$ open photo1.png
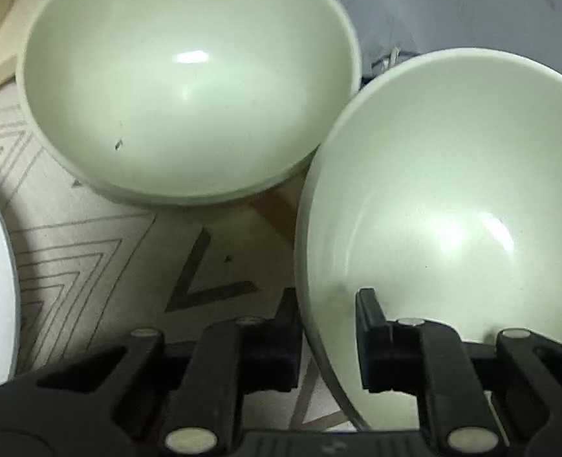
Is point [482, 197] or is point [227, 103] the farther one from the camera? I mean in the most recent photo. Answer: Point [227, 103]
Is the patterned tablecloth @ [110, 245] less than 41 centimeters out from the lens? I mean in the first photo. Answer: Yep
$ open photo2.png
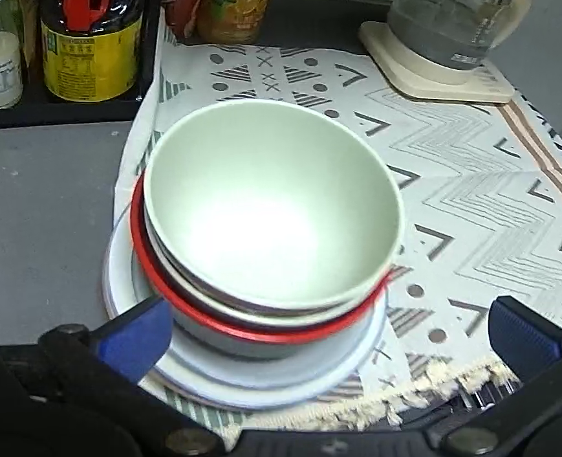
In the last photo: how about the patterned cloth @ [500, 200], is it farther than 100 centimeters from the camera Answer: Nope
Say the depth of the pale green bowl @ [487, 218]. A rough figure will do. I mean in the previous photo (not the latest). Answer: 20 centimeters
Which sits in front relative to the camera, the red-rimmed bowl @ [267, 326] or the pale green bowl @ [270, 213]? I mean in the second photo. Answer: The red-rimmed bowl
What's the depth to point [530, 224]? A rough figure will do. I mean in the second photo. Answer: 51 centimeters
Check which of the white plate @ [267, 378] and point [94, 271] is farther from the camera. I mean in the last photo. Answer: Point [94, 271]
